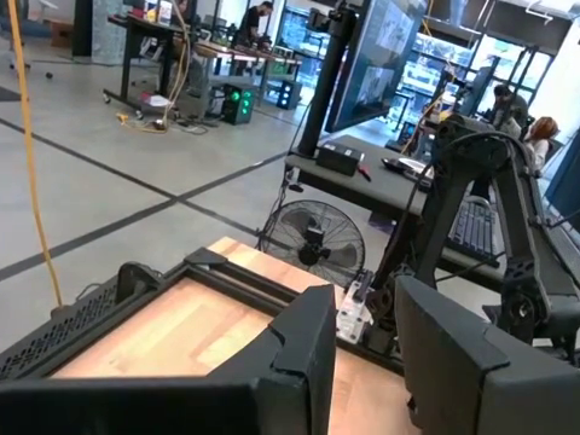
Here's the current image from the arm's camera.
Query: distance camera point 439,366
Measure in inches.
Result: Approximately 2.8 in
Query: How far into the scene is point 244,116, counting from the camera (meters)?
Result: Approximately 5.240 m
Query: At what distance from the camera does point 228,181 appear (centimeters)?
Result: Approximately 344.2 cm
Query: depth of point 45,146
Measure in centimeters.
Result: Approximately 309.0 cm
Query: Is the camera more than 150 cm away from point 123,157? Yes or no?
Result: Yes
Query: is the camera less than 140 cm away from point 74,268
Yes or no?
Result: No
